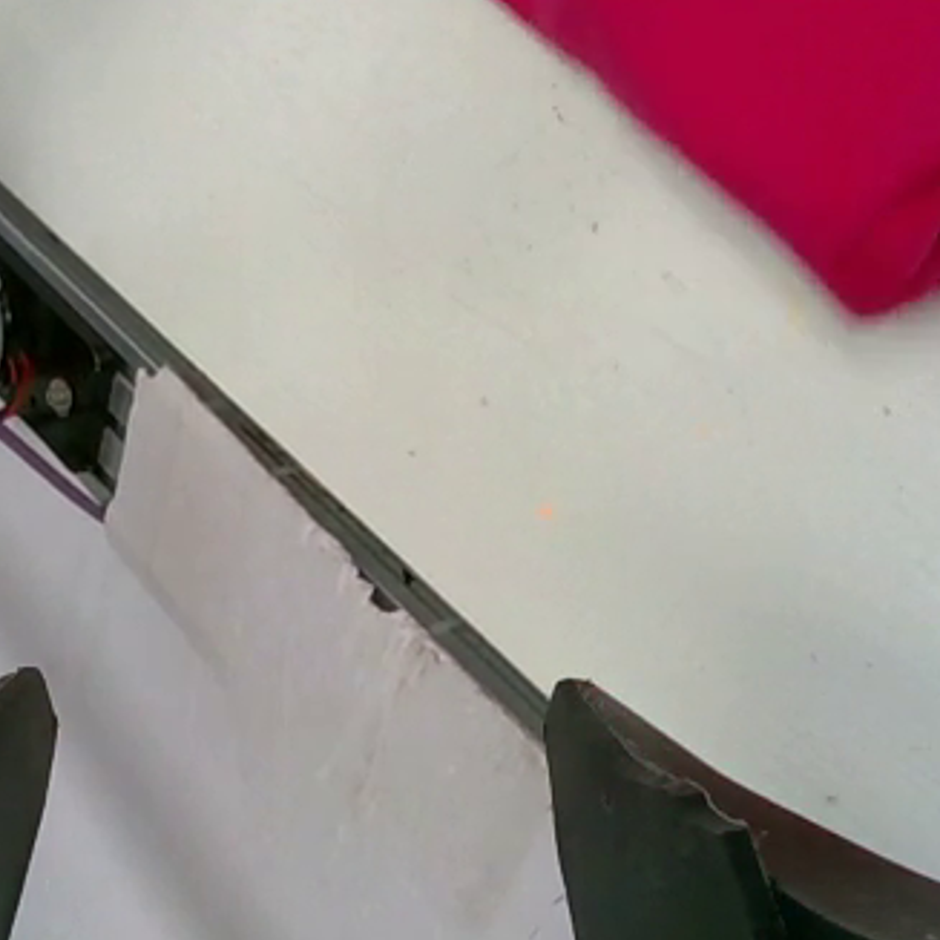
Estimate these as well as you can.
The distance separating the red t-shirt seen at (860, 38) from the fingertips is 184mm.
